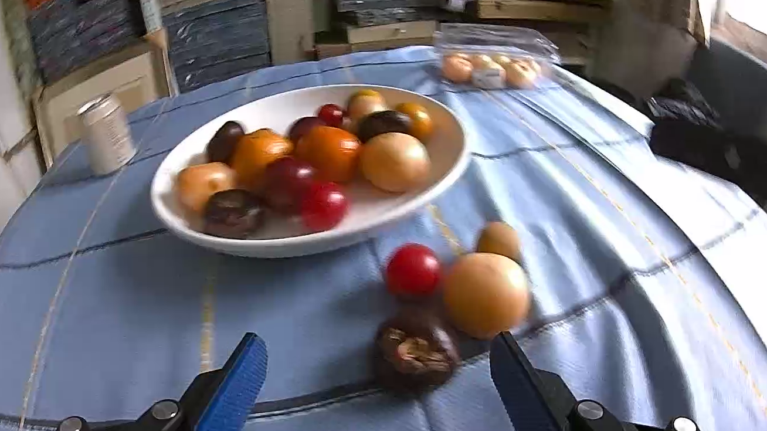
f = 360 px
(1) If you scatter-plot the objects' pixel coordinates on matplotlib's default y-up axes without inverting them, which of the dark brown fruit near (x=418, y=355) or the red fruit near (x=414, y=270) is plotted higher?
Solution: The dark brown fruit.
(2) If you kept only the pixel columns with index below width / 2, would the part of the white bowl near (x=261, y=244) still be visible?
Solution: Yes.
